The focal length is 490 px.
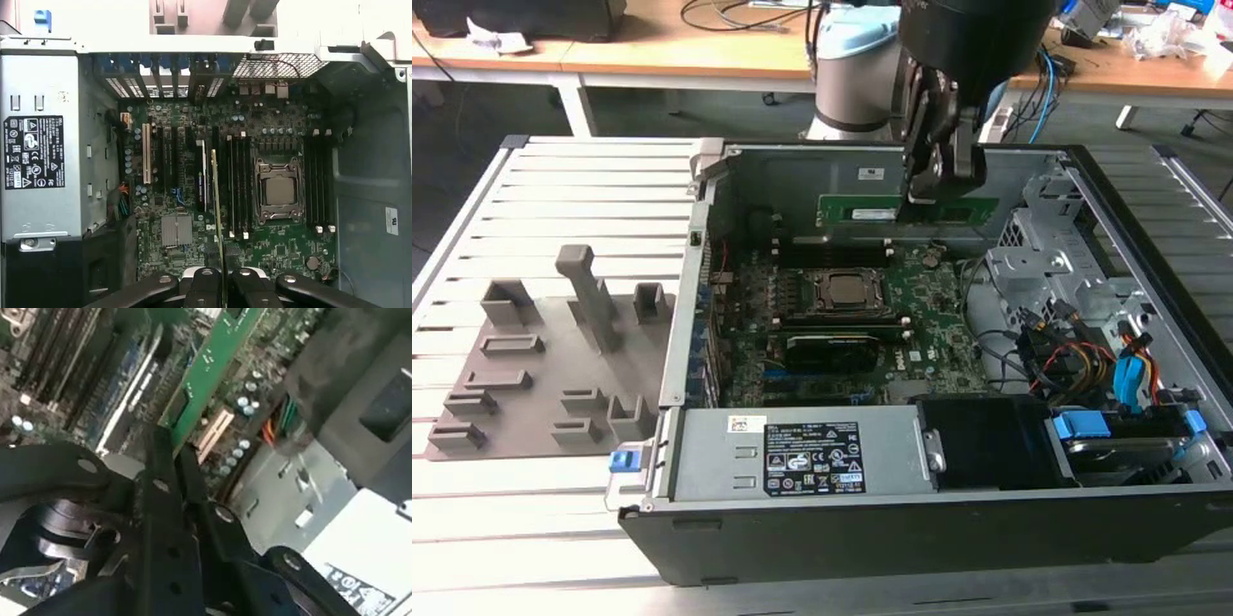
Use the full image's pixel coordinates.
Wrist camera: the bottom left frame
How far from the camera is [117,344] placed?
35.9 centimetres

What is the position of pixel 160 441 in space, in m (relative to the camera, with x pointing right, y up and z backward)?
(-0.014, 0.006, -0.153)

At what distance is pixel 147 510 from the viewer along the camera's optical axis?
0.109 meters

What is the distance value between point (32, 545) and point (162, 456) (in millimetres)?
50

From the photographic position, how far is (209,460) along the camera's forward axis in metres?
0.407

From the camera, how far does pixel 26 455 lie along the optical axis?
0.104 meters

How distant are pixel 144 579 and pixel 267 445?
31.6 centimetres

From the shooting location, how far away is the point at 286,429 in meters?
0.347

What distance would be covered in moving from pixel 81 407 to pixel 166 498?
27.7 cm

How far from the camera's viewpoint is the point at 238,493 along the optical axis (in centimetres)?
39.7

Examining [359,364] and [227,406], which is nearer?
[359,364]

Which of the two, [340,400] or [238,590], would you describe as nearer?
[238,590]

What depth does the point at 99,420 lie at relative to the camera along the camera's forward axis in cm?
35.1

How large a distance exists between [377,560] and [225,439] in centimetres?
16.2

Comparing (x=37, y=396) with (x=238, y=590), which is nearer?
(x=238, y=590)

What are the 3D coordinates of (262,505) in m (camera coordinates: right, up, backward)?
(0.039, -0.031, -0.351)

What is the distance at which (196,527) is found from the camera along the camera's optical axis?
0.129 m
